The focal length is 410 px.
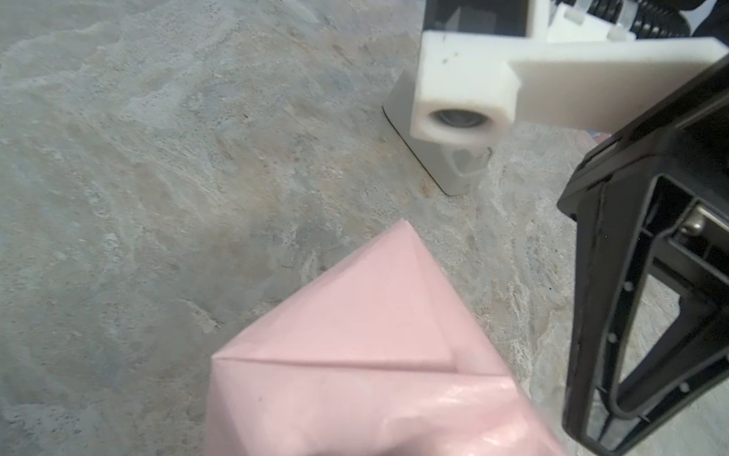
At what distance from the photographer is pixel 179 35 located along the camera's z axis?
0.37m

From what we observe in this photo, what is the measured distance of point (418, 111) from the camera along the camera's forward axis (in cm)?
12.8

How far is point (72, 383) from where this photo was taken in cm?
20.8

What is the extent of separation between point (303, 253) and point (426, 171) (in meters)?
0.16

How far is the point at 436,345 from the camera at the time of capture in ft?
0.40

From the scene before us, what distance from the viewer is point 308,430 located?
0.10 m

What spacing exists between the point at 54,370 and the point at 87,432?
0.03 m

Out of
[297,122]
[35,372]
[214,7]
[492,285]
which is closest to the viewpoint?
[35,372]

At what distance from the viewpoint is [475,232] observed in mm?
375

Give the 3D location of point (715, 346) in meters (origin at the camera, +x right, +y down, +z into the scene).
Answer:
(0.105, 0.033, 0.107)

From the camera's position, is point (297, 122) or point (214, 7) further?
point (214, 7)

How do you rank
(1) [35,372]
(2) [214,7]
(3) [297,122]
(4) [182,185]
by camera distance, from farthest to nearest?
(2) [214,7] > (3) [297,122] > (4) [182,185] > (1) [35,372]

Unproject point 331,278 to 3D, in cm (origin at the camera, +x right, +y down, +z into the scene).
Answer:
(-1.0, 1.5, 13.1)

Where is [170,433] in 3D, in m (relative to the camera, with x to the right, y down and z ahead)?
(-0.092, 0.093, 0.208)

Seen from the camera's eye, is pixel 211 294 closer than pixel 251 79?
Yes

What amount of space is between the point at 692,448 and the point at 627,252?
355mm

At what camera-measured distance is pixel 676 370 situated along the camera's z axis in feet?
0.36

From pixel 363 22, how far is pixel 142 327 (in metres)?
0.41

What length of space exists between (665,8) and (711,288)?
0.10 metres

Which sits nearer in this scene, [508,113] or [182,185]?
[508,113]

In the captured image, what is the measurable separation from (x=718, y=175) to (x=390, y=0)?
54.8 cm

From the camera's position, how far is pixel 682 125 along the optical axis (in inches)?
4.35

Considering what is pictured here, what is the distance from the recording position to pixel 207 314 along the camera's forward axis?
0.25m
